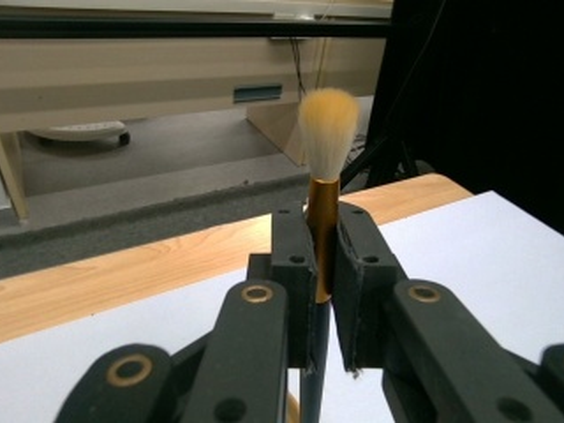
Query: Does the surface at (143, 69) sit beyond the 84 centimetres mark from the camera? Yes or no?
Result: yes
Query: Does the surface at (556, 333) sit beyond the 98 centimetres mark from the camera? Yes or no?
Result: no
Query: Does the surface at (185, 147) sit beyond the 500 centimetres mark from the camera? Yes or no?
Result: no
Query: Does the surface at (485, 272) sit beyond the 85 centimetres mark from the camera? Yes or no?
Result: no
Query: Does the surface at (99, 173) sit beyond the 80 centimetres mark from the camera? Yes or no?
Result: yes
